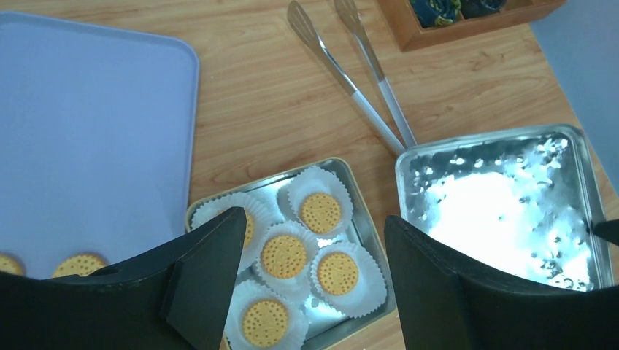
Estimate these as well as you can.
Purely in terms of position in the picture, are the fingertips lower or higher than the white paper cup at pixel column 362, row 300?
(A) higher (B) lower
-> A
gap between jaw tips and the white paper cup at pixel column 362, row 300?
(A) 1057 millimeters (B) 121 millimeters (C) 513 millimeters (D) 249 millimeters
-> D
